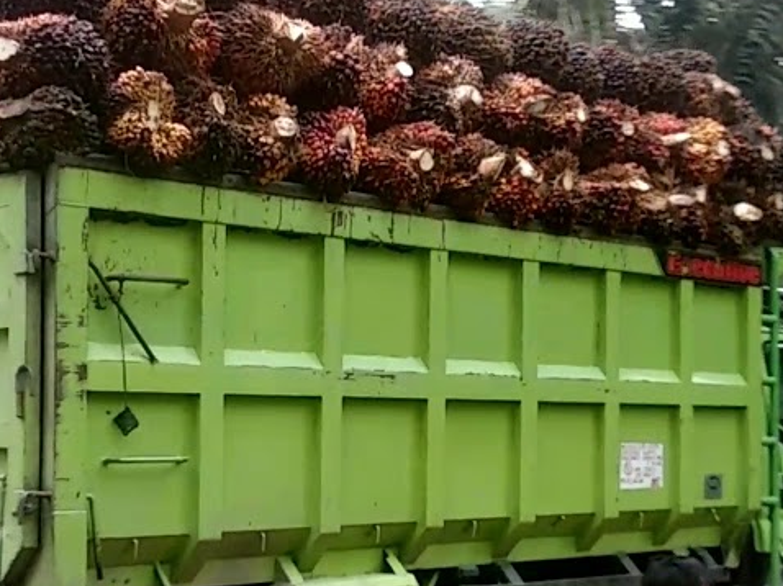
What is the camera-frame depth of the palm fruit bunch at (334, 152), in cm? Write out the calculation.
Edges: (333, 108), (333, 199)
True size across the view ≈ 34.7 cm
Size in the image = 199 - 108 = 91 px
Focal length ≈ 1470 px
Depth = focal length * true size / size in the image = 1470 * 34.7 / 91 = 560.5 cm
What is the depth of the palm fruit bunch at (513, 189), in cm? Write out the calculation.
Edges: (525, 151), (501, 224)
True size across the view ≈ 32.9 cm
Size in the image = sqrt((525 - 501)^2 + (224 - 151)^2) = 77 px
Depth = focal length * true size / size in the image = 1470 * 32.9 / 77 = 628.1 cm
